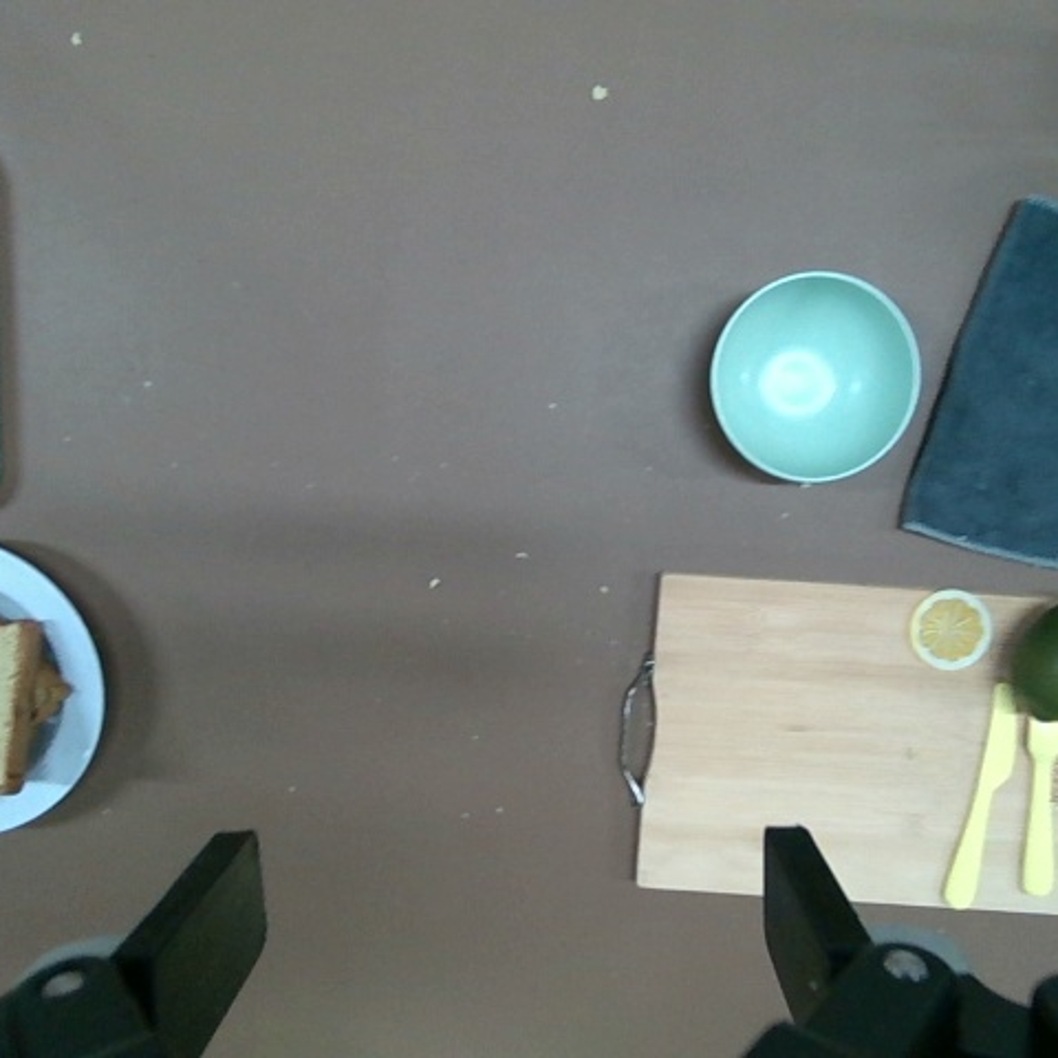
- If I push the cutting board at x=799, y=710 from its right side, will it move toward the centre or away from the centre of the photo?
- Toward the centre.
- To grab the cutting board at x=799, y=710, should the gripper move toward the right or left side of the image?
- Right.
